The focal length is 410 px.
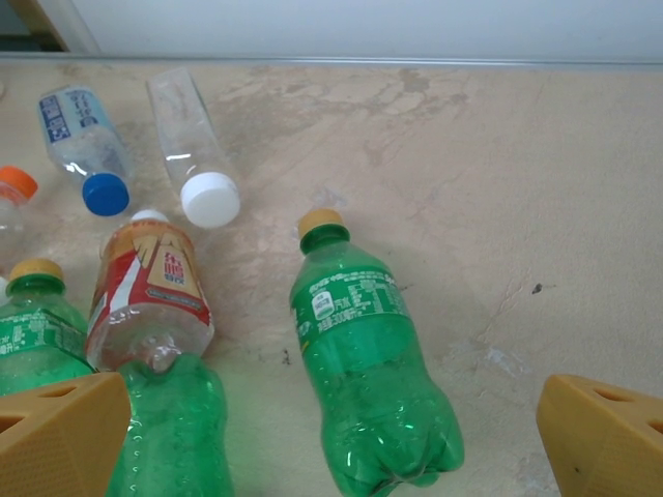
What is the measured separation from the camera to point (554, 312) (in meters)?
0.244

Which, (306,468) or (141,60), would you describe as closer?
(306,468)

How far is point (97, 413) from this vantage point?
0.084 m

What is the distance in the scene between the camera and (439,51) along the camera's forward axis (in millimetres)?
496

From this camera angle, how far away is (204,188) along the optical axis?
0.278 m

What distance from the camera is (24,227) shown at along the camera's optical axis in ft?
1.132

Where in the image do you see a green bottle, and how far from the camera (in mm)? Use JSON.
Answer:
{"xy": [368, 373], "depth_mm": 184}

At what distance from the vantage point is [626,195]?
28.8cm

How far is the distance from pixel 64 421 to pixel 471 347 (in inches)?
8.37

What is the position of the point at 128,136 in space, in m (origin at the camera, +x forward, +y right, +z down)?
(0.423, -0.209, -0.115)

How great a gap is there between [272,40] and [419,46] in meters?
0.197

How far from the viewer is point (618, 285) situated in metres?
0.249

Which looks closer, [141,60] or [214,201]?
[214,201]

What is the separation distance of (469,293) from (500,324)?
0.027 m

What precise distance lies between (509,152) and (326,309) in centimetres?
22.4

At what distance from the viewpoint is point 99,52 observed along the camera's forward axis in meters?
0.658

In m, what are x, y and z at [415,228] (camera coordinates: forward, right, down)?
(0.297, 0.063, -0.013)

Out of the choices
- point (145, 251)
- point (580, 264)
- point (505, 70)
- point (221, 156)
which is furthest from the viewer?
point (505, 70)
